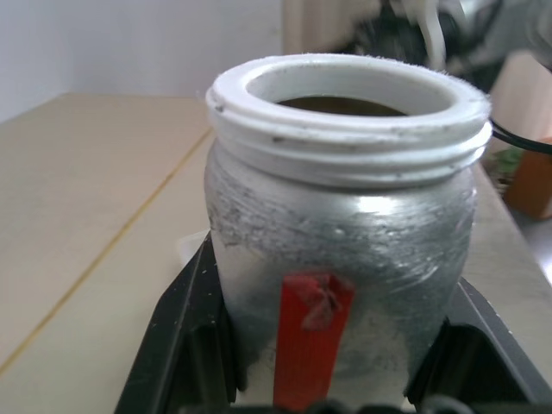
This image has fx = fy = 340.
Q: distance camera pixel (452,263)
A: 2.2 inches
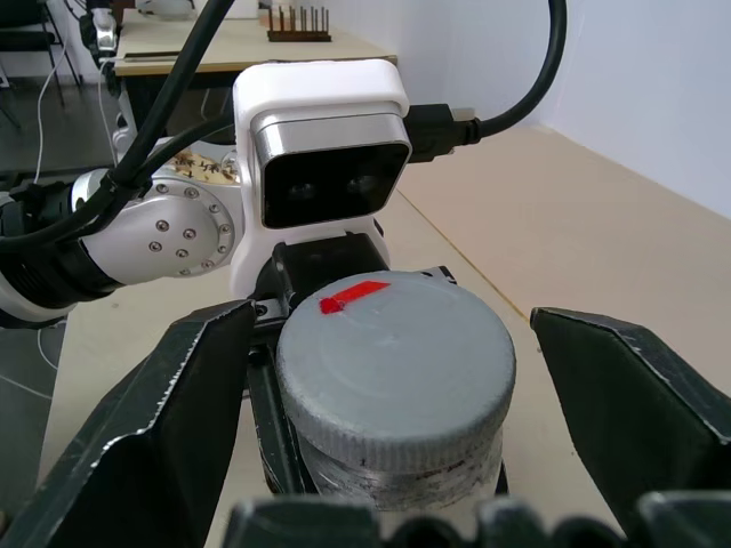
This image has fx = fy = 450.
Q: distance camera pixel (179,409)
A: 2.4 inches
